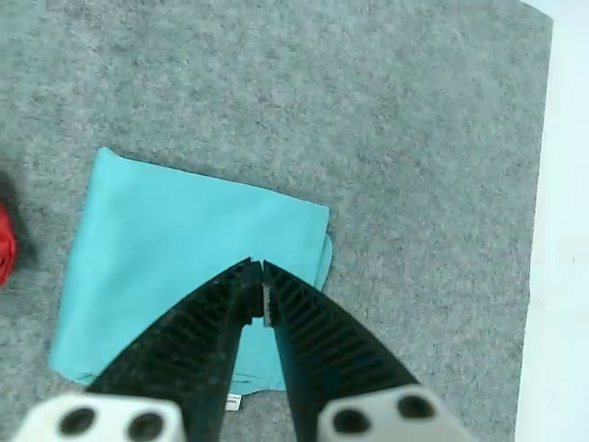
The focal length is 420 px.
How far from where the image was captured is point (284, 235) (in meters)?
0.30

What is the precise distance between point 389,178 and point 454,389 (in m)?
0.20

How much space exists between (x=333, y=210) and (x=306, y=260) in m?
0.06

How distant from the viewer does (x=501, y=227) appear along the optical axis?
1.326 feet

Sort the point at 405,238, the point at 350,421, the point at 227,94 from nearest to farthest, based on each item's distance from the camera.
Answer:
the point at 350,421, the point at 227,94, the point at 405,238

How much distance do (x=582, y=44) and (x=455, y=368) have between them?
13.27 inches

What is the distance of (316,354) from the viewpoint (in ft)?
0.31

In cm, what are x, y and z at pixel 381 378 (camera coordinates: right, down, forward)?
(1.9, 3.4, 8.6)

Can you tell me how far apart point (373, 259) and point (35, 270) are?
247 mm

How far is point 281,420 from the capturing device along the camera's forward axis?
1.047 ft

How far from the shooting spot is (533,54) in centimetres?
42.1

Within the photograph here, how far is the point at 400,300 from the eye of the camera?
0.36 metres

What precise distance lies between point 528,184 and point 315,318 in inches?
15.38

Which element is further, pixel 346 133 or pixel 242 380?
pixel 346 133

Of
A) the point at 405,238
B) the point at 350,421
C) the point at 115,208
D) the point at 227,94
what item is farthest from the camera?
the point at 405,238

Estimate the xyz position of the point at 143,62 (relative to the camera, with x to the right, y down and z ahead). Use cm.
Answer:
(-10.0, -10.5, 28.6)

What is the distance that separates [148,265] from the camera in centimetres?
26.6

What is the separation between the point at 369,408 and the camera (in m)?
0.08

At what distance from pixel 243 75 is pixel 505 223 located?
0.931 feet

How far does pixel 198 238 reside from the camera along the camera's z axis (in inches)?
10.94

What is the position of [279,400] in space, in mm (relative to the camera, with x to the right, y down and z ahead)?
(-8, 140, 318)

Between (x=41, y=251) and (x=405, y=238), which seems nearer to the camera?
(x=41, y=251)

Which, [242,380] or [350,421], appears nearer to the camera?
[350,421]
